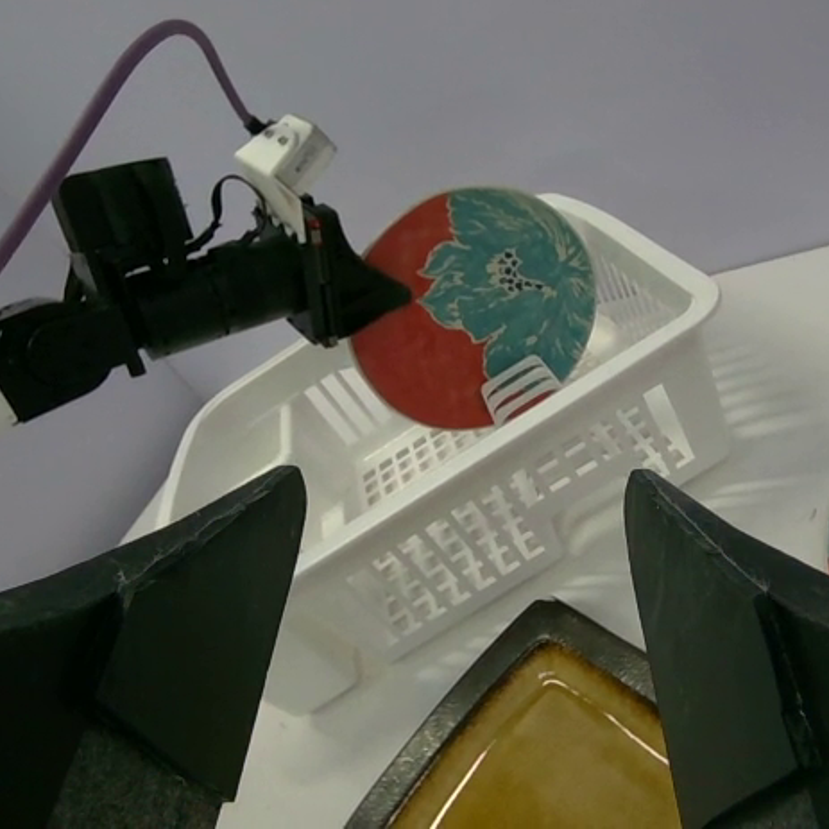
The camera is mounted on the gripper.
The axial distance from the jaws to the rack @ column 581, row 455 is 17.0 cm.
Relative to my fingers, the rack @ column 581, row 455 is on my right.
